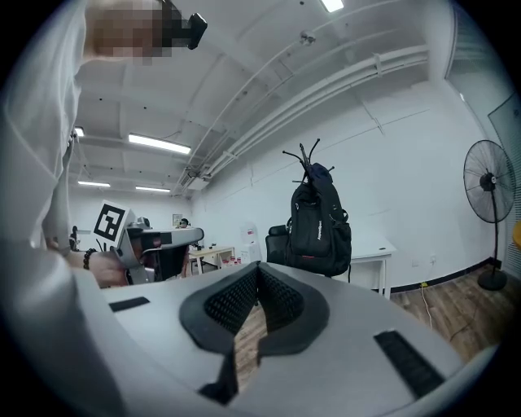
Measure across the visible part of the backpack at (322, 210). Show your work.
Actual size ≈ 30.1 cm
Endpoints: (291, 209), (346, 212)
Size in the image = √((346 − 291)² + (212 − 209)²) = 55 px
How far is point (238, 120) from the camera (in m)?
2.26
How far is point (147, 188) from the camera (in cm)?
323.2
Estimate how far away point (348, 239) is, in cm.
50.3
